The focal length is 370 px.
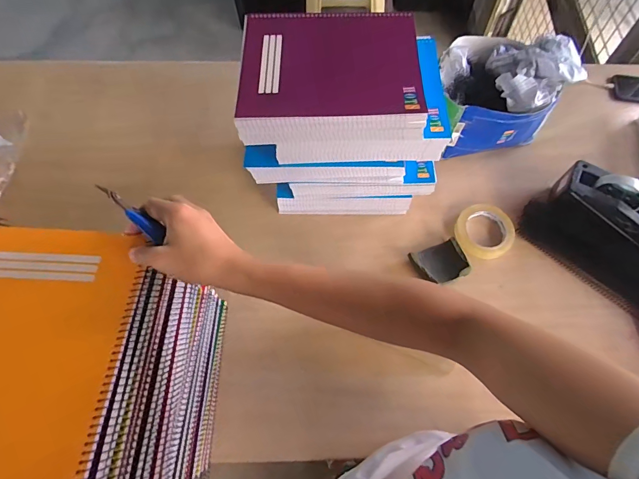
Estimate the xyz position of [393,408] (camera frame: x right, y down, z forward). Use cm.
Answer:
(12.0, 27.0, 58.2)

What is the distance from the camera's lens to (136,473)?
1.179 ft

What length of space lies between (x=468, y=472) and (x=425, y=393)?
1.112 feet

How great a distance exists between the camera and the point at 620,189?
622 millimetres

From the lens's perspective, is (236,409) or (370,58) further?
(236,409)

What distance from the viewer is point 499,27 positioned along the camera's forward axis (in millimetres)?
1965

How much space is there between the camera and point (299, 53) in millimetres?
534

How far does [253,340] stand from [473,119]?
55.0 centimetres

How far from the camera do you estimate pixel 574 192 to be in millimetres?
641

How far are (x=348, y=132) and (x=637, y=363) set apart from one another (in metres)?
0.63

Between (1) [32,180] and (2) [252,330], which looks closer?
(2) [252,330]

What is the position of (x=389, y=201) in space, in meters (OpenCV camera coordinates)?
(0.136, -0.073, 0.696)

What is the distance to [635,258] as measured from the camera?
0.65 metres

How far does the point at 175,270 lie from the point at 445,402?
18.01 inches

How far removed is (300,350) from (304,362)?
2.0 centimetres

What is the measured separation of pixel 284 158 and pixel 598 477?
0.49 meters

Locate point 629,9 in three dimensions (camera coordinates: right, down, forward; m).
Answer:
(0.870, -0.643, 0.966)

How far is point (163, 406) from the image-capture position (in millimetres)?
409

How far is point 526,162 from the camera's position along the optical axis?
2.565ft

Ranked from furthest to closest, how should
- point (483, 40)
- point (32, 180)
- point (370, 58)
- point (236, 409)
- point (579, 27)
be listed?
point (579, 27), point (32, 180), point (483, 40), point (236, 409), point (370, 58)

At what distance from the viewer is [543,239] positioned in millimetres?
694

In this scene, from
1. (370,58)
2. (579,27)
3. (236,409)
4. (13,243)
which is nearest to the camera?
(13,243)

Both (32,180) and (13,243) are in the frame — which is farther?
(32,180)
